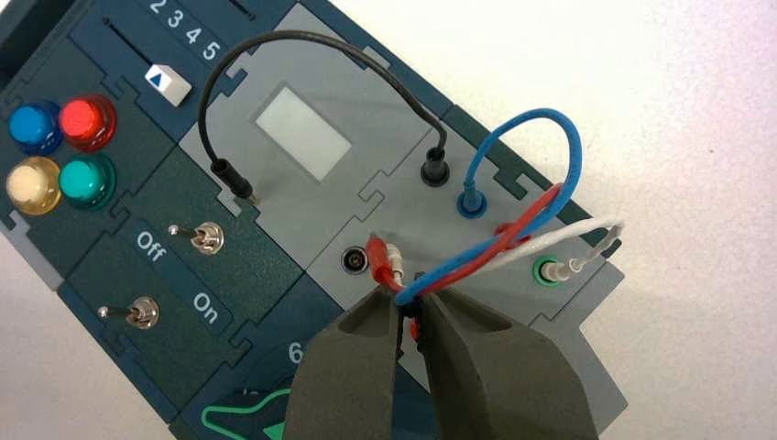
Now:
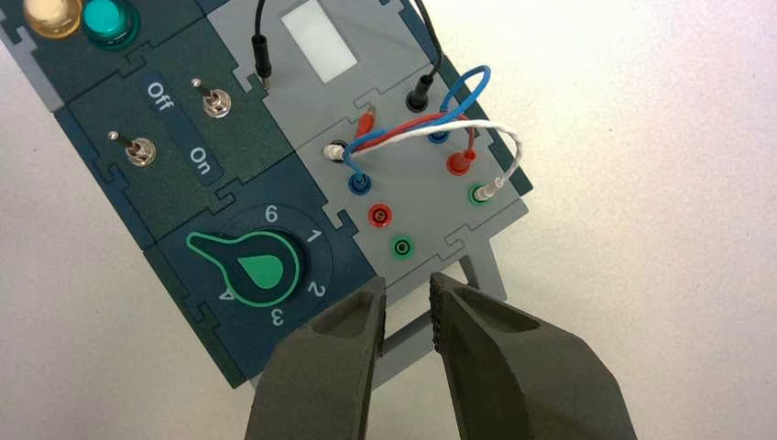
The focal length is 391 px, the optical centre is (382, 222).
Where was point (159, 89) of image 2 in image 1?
[148, 238]
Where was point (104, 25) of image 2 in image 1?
[82, 187]
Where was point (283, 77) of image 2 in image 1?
[272, 187]
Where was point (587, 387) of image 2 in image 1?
on the gripper
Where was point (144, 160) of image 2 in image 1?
[148, 322]
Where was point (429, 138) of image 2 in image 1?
[463, 216]
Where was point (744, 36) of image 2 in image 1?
out of view
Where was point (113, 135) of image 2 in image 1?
[106, 308]
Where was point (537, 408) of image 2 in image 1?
on the gripper
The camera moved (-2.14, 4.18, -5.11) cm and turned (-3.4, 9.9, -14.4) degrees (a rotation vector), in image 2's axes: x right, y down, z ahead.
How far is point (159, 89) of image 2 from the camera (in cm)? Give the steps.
In image 1: (148, 238)
Lens distortion: small
Without the rotation = (148, 238) rotated by (3.4, -9.9, 14.4) degrees = (51, 140)
Disparity in x = 51 - 159 = -108 px
Pixels from centre = 51 - 382 = -331 px
Depth = (focal length * move right - pixels from centre * move ahead) / disparity = (391 * (-2.14) - (-331) * (-5.11)) / (-108) = (-836.74 - 1691.41) / (-108) = -2528.15 / (-108) = 23.4 cm
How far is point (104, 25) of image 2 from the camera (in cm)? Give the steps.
In image 1: (82, 187)
Lens distortion: small
Without the rotation = (82, 187) rotated by (3.4, -9.9, 14.4) degrees = (-22, 59)
Disparity in x = -22 - 104 = -126 px
Pixels from centre = -22 - 382 = -404 px
Depth = (focal length * move right - pixels from centre * move ahead) / disparity = (391 * (-2.14) - (-404) * (-5.11)) / (-126) = (-836.74 - 2064.44) / (-126) = -2901.18 / (-126) = 23.0 cm
